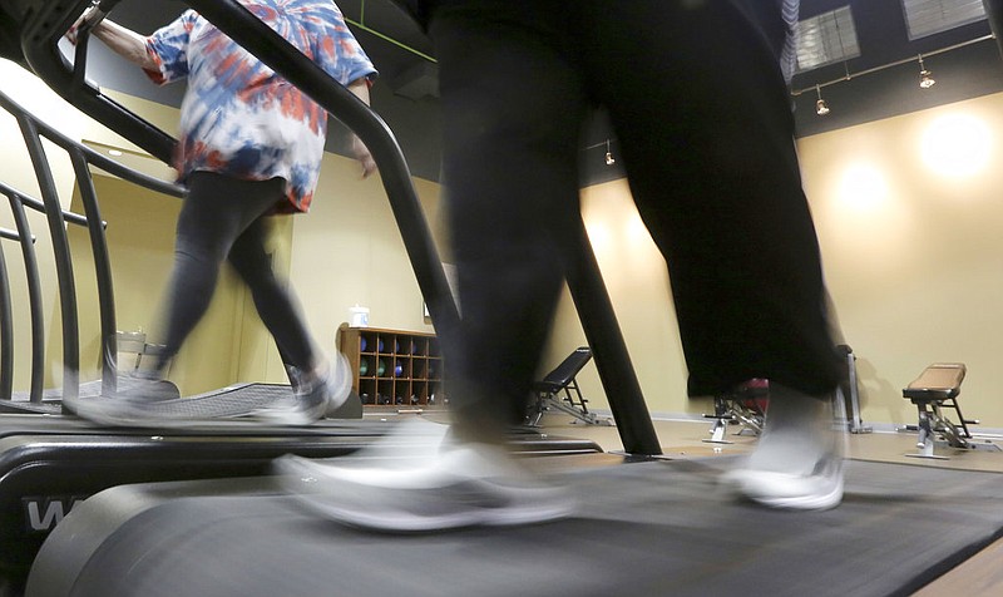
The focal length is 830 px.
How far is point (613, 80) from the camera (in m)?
0.980
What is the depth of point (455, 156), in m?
0.948
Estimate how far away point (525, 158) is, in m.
0.934
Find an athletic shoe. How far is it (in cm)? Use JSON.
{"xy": [425, 489], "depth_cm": 88.0}
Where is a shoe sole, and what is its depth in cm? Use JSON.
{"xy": [405, 521], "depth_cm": 83.6}
